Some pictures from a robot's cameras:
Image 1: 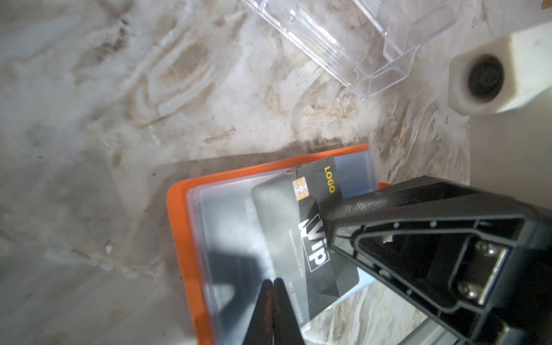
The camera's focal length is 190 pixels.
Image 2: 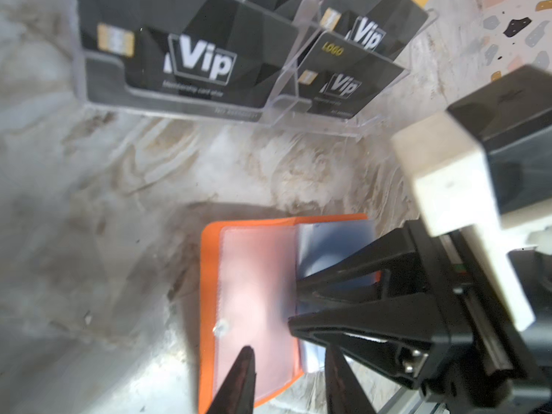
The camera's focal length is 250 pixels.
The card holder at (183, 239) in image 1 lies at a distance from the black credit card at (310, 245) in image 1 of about 7.0 cm.
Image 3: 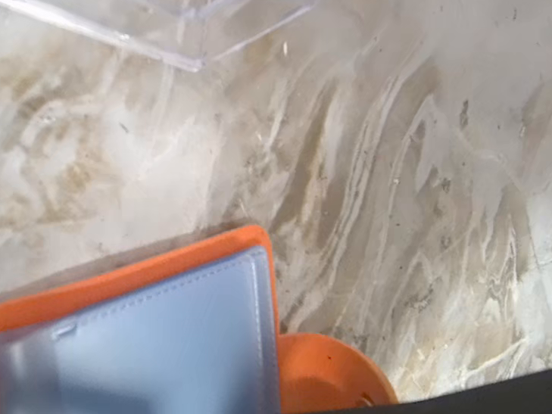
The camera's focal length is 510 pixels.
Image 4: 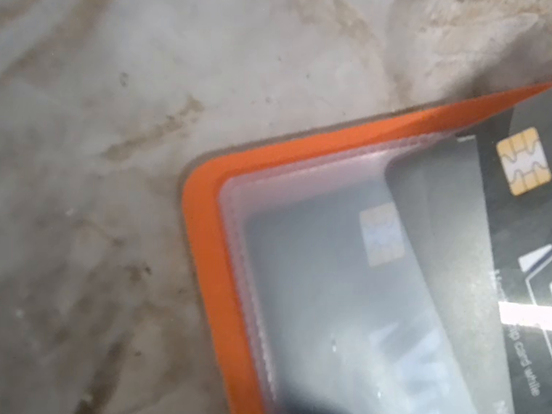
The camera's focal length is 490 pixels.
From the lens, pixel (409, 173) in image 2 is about 7.6 cm away.
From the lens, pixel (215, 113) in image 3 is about 12.1 cm away.
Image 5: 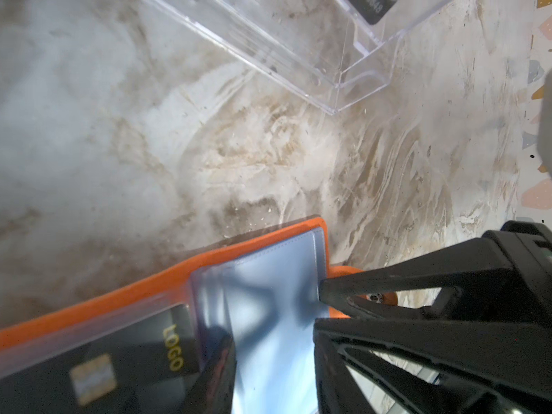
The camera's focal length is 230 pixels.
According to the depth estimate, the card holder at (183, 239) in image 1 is 9.4 cm from the camera.
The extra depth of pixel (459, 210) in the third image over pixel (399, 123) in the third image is 3.3 cm.
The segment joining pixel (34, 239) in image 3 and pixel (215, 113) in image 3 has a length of 5.1 cm.
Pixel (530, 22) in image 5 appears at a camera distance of 38.2 cm.
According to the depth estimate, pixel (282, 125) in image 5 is 11.3 cm from the camera.
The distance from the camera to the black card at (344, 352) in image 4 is 9.7 cm.
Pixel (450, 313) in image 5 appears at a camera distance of 10.9 cm.
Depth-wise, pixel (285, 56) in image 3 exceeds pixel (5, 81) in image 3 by 5.4 cm.
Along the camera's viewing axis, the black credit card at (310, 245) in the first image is 11.5 cm out.
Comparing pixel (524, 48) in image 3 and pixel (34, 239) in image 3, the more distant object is pixel (524, 48) in image 3.
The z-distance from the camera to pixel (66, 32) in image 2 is 11.4 cm.
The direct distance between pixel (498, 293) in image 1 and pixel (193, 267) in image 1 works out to 13.9 cm.
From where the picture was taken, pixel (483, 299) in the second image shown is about 11.0 cm away.
